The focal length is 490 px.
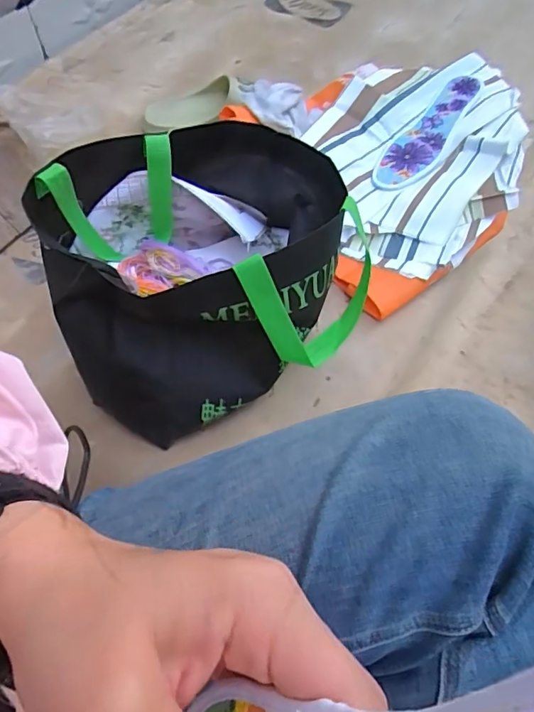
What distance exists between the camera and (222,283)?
39.6 centimetres

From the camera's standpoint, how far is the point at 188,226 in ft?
1.820

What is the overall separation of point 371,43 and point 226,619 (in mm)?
1111

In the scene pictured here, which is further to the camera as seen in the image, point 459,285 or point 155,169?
point 459,285

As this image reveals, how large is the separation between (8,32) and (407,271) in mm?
768

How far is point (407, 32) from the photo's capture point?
3.294 ft

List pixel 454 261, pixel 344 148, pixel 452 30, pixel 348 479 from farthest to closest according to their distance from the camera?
1. pixel 452 30
2. pixel 344 148
3. pixel 454 261
4. pixel 348 479

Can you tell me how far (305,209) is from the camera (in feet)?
1.701

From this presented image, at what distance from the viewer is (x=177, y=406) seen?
500mm

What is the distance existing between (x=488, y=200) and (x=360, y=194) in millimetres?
163

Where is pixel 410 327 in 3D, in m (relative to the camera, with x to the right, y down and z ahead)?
(0.178, -0.035, 0.608)

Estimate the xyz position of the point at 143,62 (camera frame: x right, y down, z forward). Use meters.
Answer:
(-0.224, -0.529, 0.887)

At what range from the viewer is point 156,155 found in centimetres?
47.2

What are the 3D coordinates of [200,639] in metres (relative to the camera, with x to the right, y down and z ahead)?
(-0.018, 0.078, 0.135)

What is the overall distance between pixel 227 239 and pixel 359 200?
212 mm

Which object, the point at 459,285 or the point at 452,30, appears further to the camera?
the point at 452,30

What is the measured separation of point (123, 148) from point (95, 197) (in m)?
0.065

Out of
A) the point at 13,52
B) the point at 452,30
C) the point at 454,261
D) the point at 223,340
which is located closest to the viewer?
the point at 223,340

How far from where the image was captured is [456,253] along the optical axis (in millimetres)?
612

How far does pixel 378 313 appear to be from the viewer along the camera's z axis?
59.5cm

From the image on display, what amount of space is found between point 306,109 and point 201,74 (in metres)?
0.255

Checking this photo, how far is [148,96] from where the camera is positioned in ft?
2.845

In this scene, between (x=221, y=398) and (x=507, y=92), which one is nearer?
(x=221, y=398)
